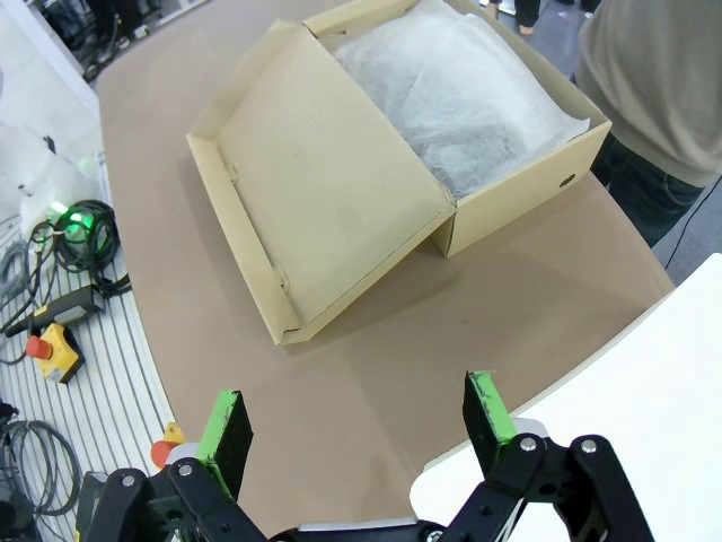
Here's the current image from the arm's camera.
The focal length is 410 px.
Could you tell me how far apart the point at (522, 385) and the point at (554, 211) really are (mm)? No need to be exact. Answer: In the real scene, the point at (522, 385) and the point at (554, 211) are separated by 210 millimetres, point to point.
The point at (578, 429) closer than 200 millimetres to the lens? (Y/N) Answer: N
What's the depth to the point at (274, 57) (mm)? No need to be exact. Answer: The camera is separated from the point at (274, 57) by 468 millimetres.
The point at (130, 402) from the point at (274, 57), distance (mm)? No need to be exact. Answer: The real-world distance between the point at (130, 402) and the point at (274, 57) is approximately 564 millimetres.
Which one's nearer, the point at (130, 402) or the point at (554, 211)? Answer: Comparing how far the point at (130, 402) and the point at (554, 211) are from the camera, the nearer is the point at (554, 211).
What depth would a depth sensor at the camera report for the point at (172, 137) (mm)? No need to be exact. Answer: Seen from the camera, the point at (172, 137) lies at a depth of 567 millimetres.
